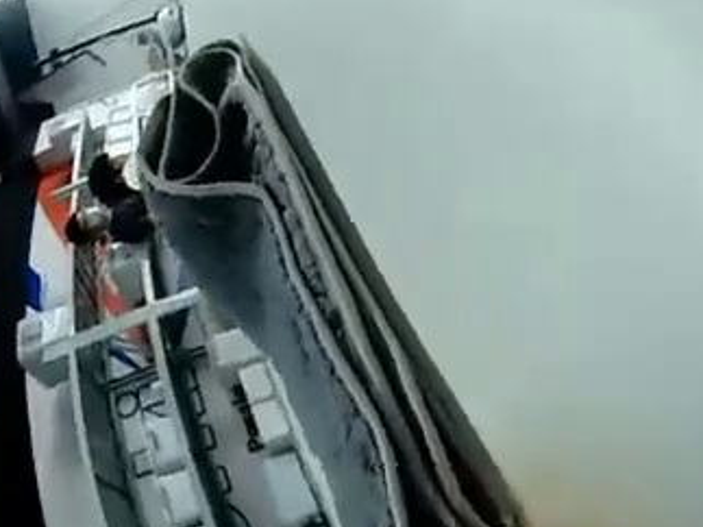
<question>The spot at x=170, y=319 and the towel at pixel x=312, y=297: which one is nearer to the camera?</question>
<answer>towel at pixel x=312, y=297</answer>
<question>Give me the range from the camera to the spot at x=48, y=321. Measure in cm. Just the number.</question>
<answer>254.9</answer>
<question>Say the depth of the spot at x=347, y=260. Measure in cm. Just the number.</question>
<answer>15.8</answer>
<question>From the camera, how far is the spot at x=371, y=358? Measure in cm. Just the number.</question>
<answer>13.6</answer>
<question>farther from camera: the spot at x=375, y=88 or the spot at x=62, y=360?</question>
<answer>spot at x=62, y=360</answer>
